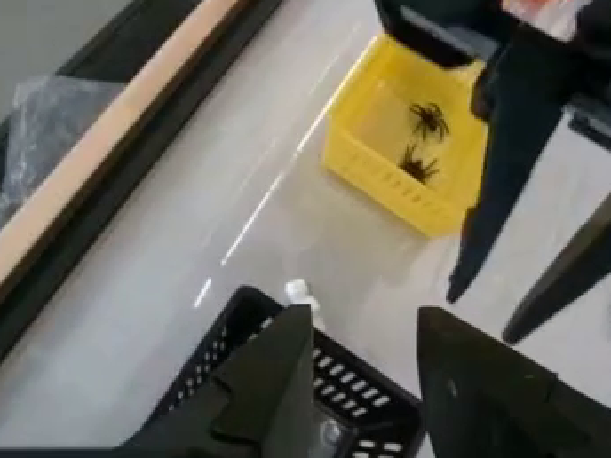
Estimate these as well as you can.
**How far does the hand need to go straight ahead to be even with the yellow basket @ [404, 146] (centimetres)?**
Close to 28.8cm.

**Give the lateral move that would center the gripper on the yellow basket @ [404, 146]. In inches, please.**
1.9in right or so.

